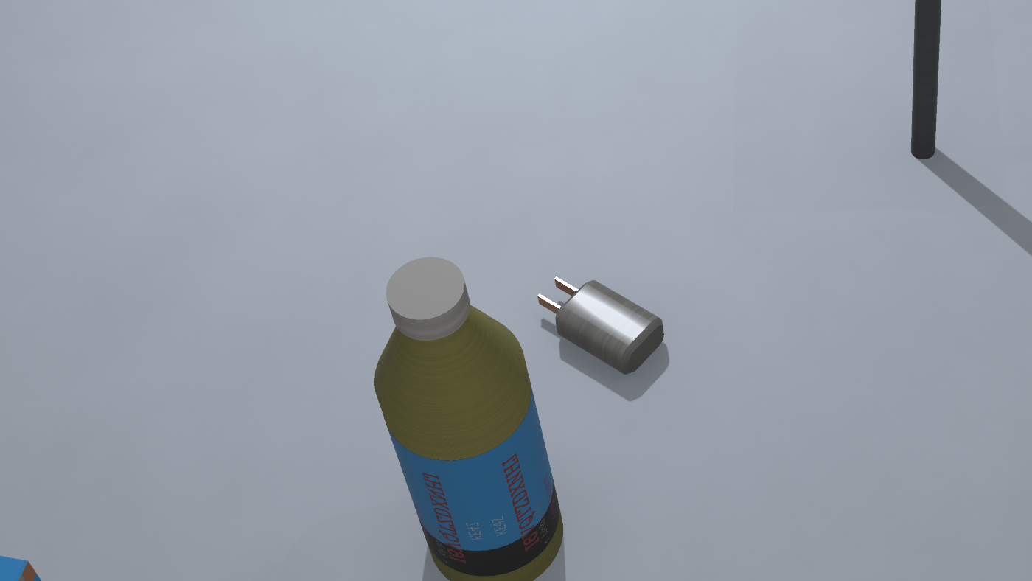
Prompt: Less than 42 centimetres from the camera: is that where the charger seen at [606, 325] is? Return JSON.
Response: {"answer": false}

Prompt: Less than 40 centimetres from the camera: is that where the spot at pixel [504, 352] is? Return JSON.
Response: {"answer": false}

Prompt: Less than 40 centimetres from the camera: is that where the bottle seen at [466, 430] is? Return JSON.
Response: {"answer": false}

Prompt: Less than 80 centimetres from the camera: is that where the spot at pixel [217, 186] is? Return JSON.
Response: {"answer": false}

